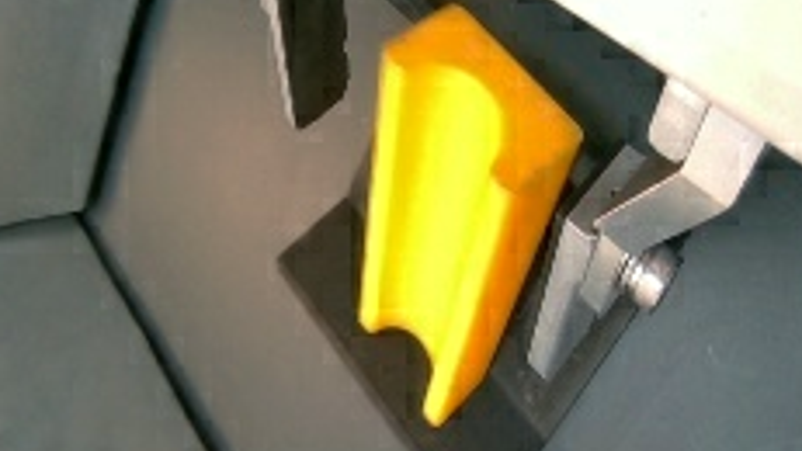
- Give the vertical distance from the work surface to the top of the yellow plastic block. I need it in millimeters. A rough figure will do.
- 88 millimetres
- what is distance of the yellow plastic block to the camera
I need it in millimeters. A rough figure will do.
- 151 millimetres
